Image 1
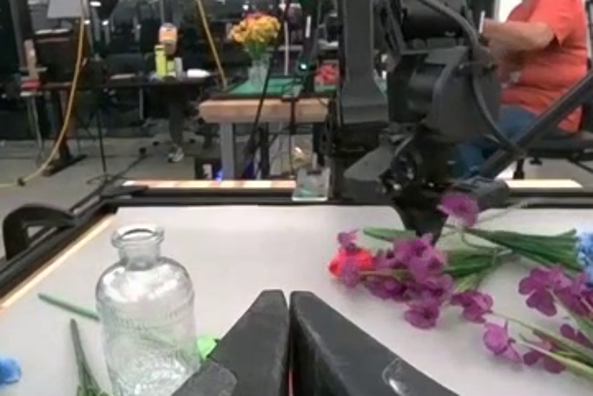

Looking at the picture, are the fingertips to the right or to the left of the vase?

right

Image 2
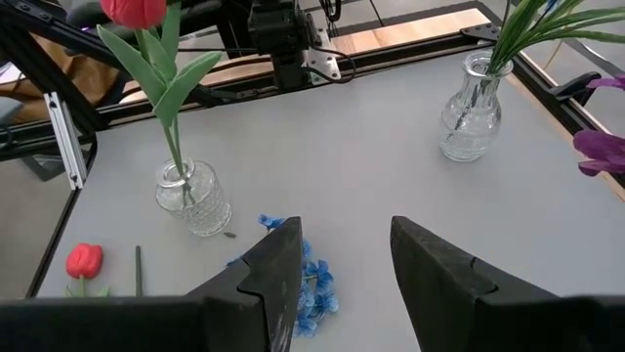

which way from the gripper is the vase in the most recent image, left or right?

right

